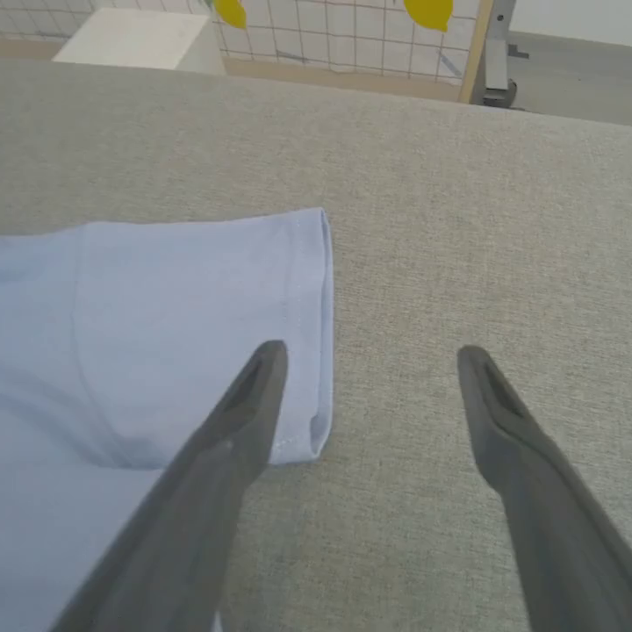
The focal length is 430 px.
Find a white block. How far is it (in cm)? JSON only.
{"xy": [137, 39], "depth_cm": 72.8}
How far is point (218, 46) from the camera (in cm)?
80.4
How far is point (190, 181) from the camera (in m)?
0.252
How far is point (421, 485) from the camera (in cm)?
17.5
